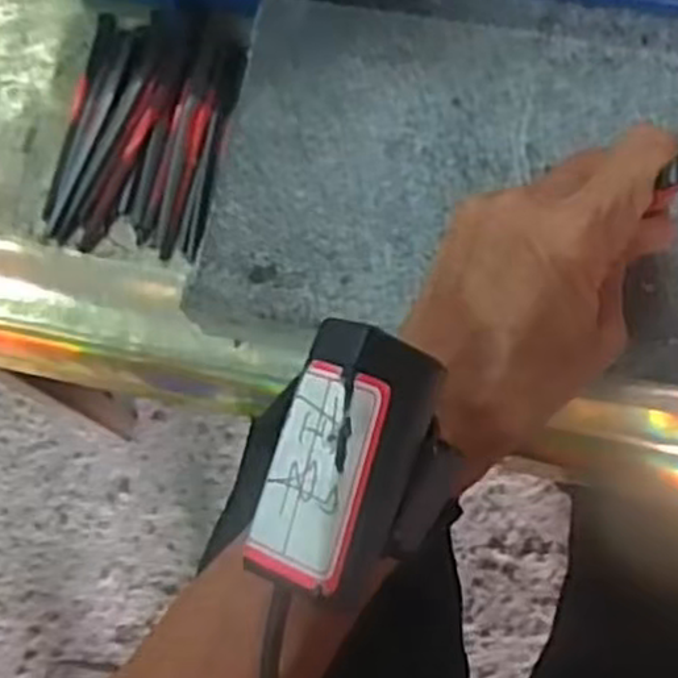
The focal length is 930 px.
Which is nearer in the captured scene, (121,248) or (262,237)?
(262,237)

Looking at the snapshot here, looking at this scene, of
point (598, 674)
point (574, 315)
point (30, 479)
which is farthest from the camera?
point (30, 479)

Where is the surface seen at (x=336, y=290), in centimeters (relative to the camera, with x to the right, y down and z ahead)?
(-0.1, -1.8, 35.7)

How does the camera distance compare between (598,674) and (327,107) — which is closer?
(327,107)

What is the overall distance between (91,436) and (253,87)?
61.6 centimetres

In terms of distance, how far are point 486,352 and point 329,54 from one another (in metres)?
0.164

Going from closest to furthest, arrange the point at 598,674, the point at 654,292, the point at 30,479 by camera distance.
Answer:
the point at 654,292, the point at 598,674, the point at 30,479

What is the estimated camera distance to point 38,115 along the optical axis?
1.402ft

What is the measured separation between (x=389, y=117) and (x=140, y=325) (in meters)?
0.146

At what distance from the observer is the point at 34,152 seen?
0.423 meters

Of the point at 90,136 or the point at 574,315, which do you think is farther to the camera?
the point at 90,136

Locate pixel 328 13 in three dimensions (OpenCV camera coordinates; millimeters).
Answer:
(-4, -131, 380)

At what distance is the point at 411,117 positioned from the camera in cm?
37.2

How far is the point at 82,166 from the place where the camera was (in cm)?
41.9

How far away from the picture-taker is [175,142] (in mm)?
419

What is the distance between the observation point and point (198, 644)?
0.872 feet

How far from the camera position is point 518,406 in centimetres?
27.4

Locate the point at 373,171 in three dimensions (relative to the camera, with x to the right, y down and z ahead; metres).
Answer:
(0.013, -0.065, 0.367)

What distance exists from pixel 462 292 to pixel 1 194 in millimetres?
239

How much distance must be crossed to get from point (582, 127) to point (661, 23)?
56mm

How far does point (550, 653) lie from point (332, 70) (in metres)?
0.307

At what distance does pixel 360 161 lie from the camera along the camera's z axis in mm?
368

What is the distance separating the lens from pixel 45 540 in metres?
0.900
